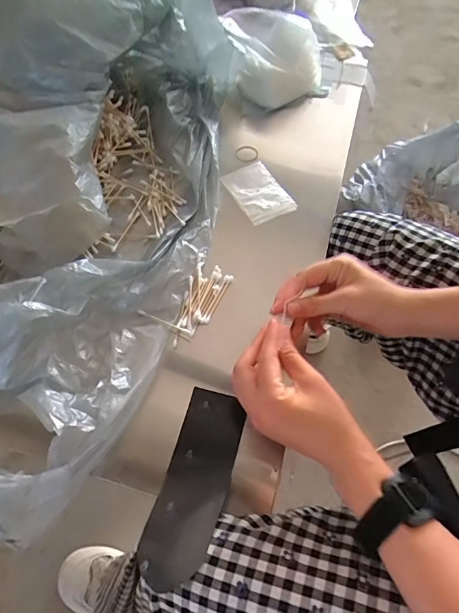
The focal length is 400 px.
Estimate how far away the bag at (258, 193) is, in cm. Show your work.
Edge pixels: (239, 168), (278, 217)
Physical size ~ 8.8 cm
Size in pixels = sqrt((278 - 239)**2 + (217 - 168)**2) = 63 px
Distance = focal length * physical size / size in pixels = 400 * 8.8 / 63 = 55.9 cm
